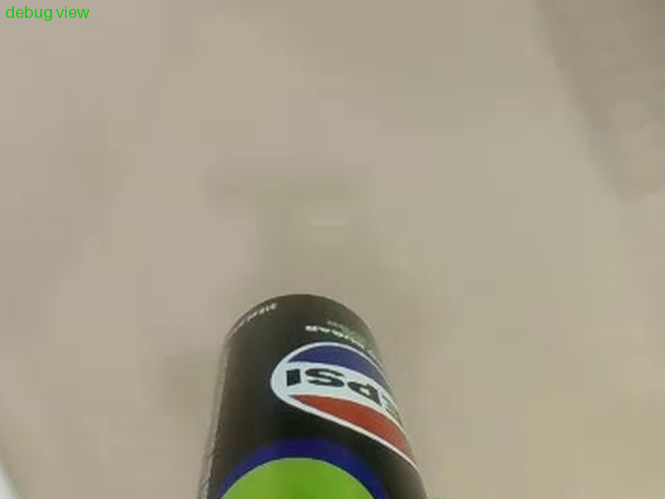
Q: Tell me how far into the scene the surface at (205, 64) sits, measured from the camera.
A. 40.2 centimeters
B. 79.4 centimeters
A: A.
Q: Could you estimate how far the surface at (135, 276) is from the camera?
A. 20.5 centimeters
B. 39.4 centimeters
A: B.
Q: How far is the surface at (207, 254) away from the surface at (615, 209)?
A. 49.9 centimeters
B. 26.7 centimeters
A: B.
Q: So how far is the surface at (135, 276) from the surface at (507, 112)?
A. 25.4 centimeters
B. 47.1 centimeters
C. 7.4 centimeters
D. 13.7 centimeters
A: A.
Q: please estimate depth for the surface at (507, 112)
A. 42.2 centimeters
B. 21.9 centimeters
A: A.
